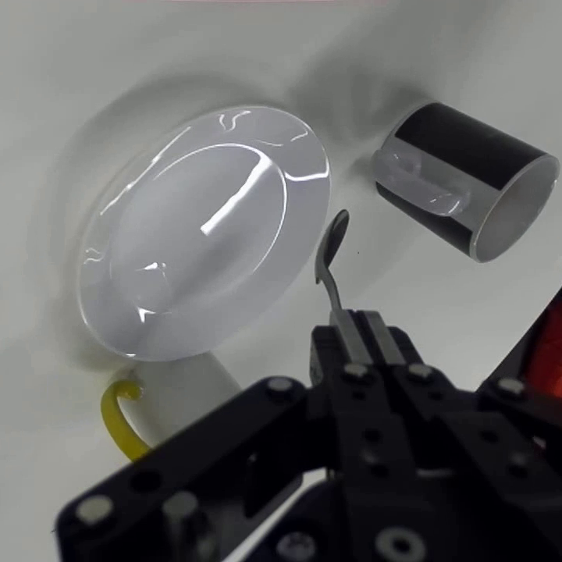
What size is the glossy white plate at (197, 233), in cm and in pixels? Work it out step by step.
True size ≈ 18.7 cm
Edges: (81, 319), (322, 146)
Apparent size = sqrt((322 - 81)^2 + (319 - 146)^2) = 297 px
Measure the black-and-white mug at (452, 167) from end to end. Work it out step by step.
True size ≈ 13.2 cm
Edges: (393, 127), (533, 221)
Apparent size = sqrt((533 - 393)^2 + (221 - 127)^2) = 169 px
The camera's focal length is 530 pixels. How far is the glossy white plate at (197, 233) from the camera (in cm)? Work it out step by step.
Distance = focal length * true size / apparent size = 530 * 18.7 / 297 = 33.4 cm
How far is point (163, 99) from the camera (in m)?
0.278
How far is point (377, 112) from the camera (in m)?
0.387
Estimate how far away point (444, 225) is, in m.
0.388
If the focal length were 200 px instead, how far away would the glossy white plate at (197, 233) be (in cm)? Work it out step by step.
Distance = focal length * true size / apparent size = 200 * 18.7 / 297 = 12.6 cm
